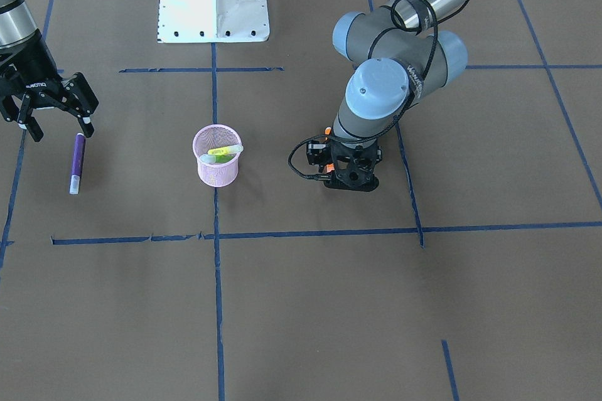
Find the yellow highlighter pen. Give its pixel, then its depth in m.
(222, 151), 0.836 m
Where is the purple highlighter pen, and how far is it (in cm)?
(78, 155), 88.1 cm
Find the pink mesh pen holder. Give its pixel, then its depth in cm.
(209, 137), 85.7 cm
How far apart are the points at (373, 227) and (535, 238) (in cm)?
32.4
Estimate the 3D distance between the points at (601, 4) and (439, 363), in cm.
105.8
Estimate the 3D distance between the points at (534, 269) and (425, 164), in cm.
28.5
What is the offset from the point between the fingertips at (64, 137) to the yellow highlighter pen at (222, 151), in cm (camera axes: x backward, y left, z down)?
-12.1, -25.3, 1.5
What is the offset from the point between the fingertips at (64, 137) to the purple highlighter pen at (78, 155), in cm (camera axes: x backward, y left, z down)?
-16.6, 4.2, 1.9
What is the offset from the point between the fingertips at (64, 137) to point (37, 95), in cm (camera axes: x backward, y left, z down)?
6.5, 1.4, -5.5
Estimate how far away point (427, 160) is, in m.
0.92
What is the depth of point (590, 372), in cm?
76.3
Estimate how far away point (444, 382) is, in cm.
74.2
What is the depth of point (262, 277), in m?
0.81
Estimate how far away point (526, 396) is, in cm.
74.5
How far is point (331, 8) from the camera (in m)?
1.09
